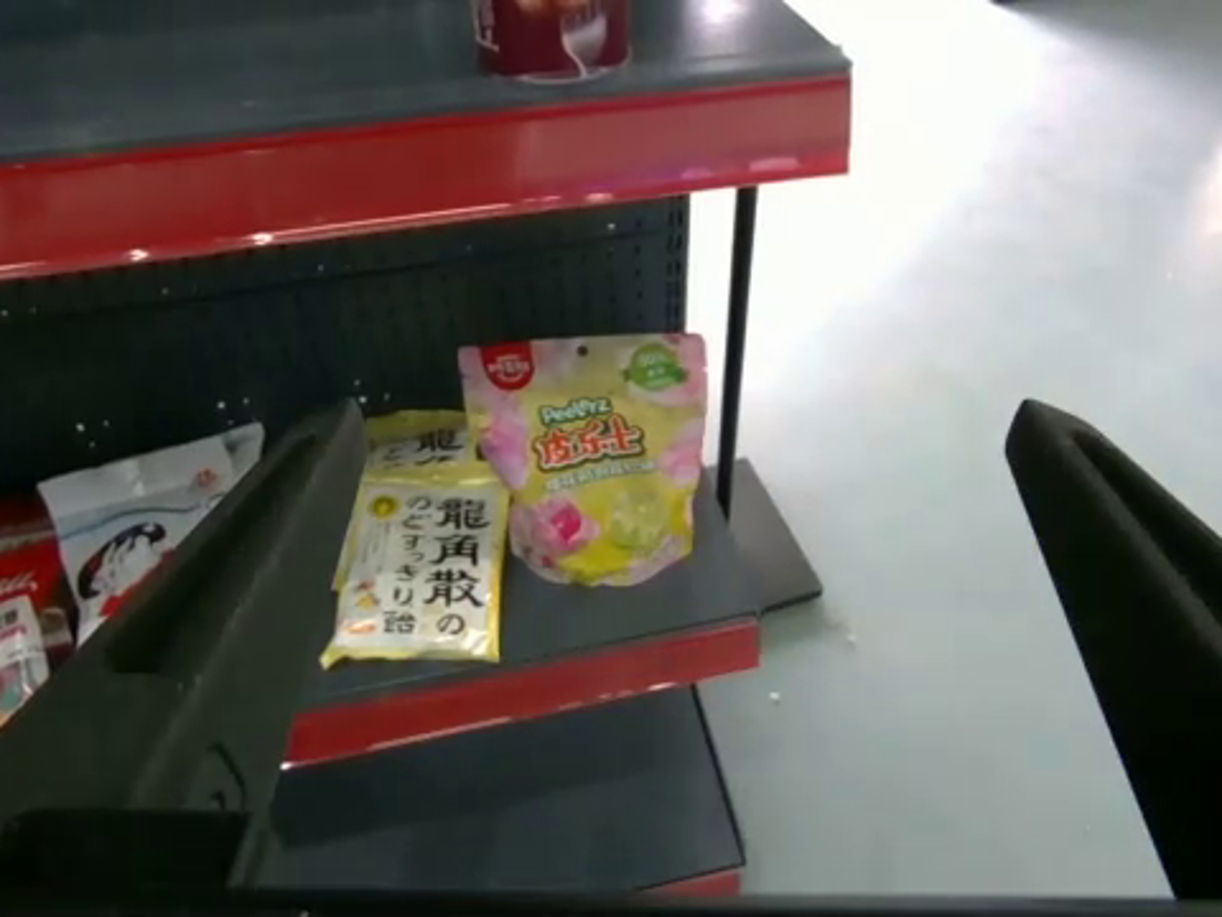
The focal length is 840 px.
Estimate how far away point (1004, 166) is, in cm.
218.9
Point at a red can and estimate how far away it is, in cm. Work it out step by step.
Location: (556, 52)
Edges: (477, 40), (630, 40)
Size in pixels = 630 - 477 = 153 px
Real size ≈ 6.3 cm
Distance from the camera = focal length · real size / size in pixels = 840 · 6.3 / 153 = 34.6 cm
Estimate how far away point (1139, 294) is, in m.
1.858
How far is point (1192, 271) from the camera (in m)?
1.915
